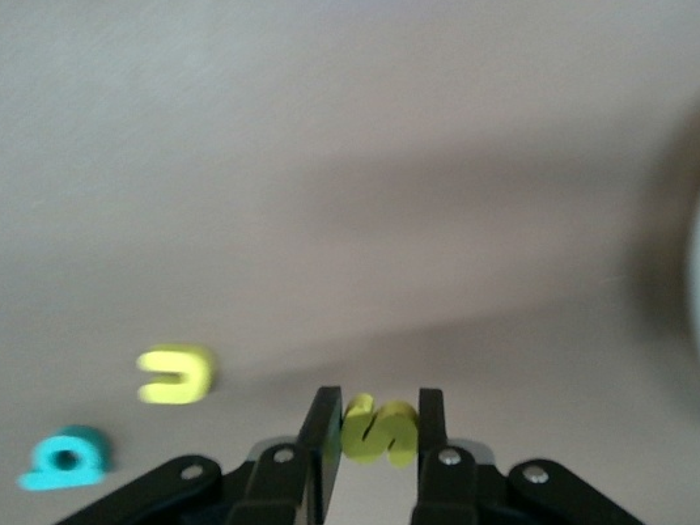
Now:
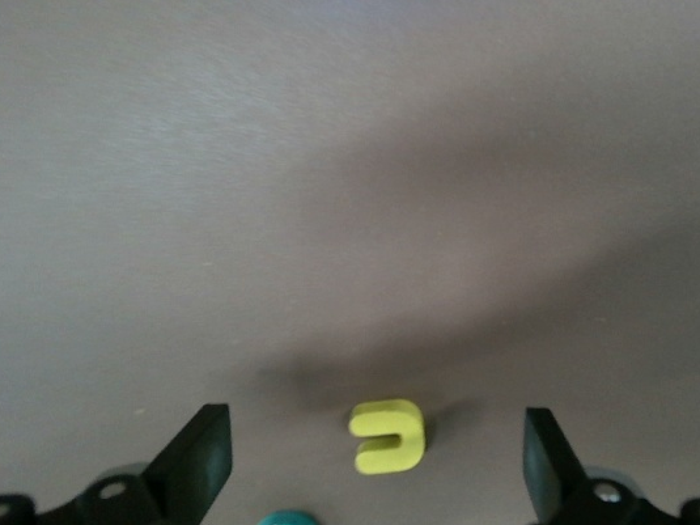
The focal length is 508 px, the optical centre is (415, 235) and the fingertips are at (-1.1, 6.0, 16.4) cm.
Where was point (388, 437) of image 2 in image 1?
[176, 374]
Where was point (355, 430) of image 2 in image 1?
[147, 364]
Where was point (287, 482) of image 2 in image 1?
[85, 400]
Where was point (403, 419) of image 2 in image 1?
[193, 361]
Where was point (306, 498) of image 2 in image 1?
[101, 416]
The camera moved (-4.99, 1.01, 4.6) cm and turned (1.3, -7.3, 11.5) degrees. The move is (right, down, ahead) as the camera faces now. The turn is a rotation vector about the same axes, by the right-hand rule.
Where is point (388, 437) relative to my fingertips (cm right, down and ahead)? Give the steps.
In image 1: (176, 374)
Lens distortion: small
Without the rotation = (176, 374) rotated by (-1.3, 7.3, -11.5) degrees = (281, 417)
Parallax in x = 281 − 388 = -107 px
Pixels from centre = 281 − 415 = -134 px
Depth = (focal length × move right − pixels from centre × move ahead) ÷ parallax = (508 × (-4.99) − (-134) × 4.6) ÷ (-107) = (-2534.92 − (-616.4)) ÷ (-107) = -1918.52 ÷ (-107) = 17.9 cm
Right of the camera = (x − centre x) × depth ÷ focal length = (388 − 415) × 17.9 ÷ 508 = -1.0 cm
Down from the camera = (y − centre y) × depth ÷ focal length = (437 − 235) × 17.9 ÷ 508 = 7.1 cm
From the fingertips = (right, down, depth) − fingertips = (-1.0, 7.1, 17.9) − (-1.1, 6.0, 16.4) = (0.1, 1.1, 1.5) cm
Between the fingers? maybe
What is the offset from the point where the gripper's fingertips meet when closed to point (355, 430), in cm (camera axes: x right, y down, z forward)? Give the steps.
In image 1: (147, 364)
Lens distortion: small
Without the rotation = (147, 364) rotated by (-1.3, 7.3, -11.5) degrees = (253, 412)
Parallax in x = 253 − 355 = -102 px
Pixels from centre = 253 − 415 = -162 px
Depth = (focal length × move right − pixels from centre × move ahead) ÷ parallax = (508 × (-4.99) − (-162) × 4.6) ÷ (-102) = (-2534.92 − (-745.2)) ÷ (-102) = -1789.72 ÷ (-102) = 17.5 cm
Right of the camera = (x − centre x) × depth ÷ focal length = (355 − 415) × 17.5 ÷ 508 = -2.1 cm
Down from the camera = (y − centre y) × depth ÷ focal length = (430 − 235) × 17.5 ÷ 508 = 6.7 cm
From the fingertips = (right, down, depth) − fingertips = (-2.1, 6.7, 17.5) − (-1.1, 6.0, 16.4) = (-1.0, 0.7, 1.1) cm
Between the fingers? maybe
